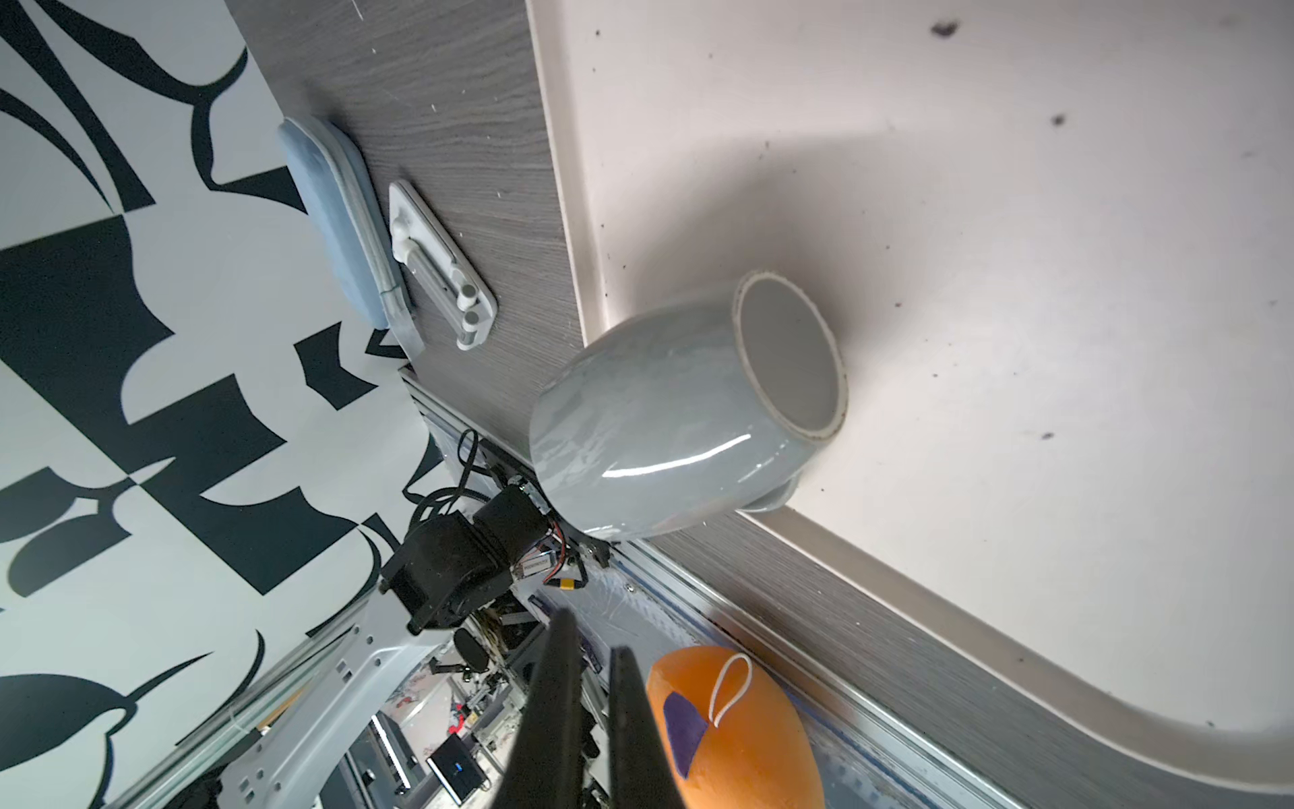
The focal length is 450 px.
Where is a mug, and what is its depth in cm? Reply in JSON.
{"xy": [680, 423], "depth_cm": 13.2}
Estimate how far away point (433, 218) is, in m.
0.316
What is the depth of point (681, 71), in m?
0.145
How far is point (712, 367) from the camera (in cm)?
12.5
